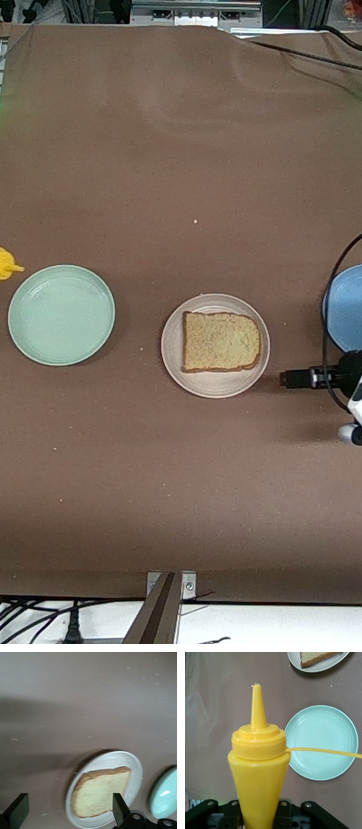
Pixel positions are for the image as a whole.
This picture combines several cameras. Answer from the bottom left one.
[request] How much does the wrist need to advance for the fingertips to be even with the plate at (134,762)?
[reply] Around 6.8 in.
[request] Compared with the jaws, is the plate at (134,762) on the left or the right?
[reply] Right.
